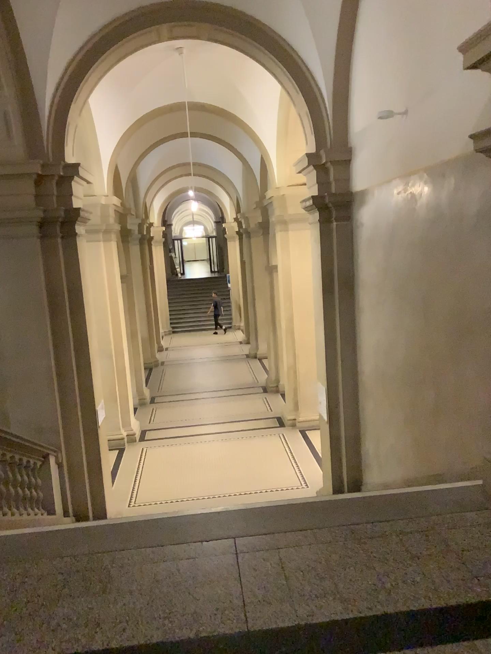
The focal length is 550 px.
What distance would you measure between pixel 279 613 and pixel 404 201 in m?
3.50

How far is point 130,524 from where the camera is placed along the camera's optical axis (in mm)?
2984

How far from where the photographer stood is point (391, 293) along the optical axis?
196 inches

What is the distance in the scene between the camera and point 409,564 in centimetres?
245

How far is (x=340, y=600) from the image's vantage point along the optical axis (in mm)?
2246

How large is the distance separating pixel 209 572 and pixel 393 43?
409 centimetres

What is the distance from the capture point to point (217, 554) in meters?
2.64

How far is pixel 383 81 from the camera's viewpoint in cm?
452

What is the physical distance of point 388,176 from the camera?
4723 mm

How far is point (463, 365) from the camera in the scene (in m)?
3.98

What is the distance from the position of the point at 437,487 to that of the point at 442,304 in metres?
1.50

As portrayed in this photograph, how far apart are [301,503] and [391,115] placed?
10.5 ft

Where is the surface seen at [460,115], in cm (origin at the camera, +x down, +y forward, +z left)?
(-141, 364, -143)

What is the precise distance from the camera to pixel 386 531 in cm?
275

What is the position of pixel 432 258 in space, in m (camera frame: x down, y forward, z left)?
(-0.52, 4.21, -1.43)

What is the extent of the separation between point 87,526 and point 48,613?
0.68 metres

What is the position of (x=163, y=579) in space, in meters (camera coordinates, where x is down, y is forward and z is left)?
(1.15, 2.46, 0.37)
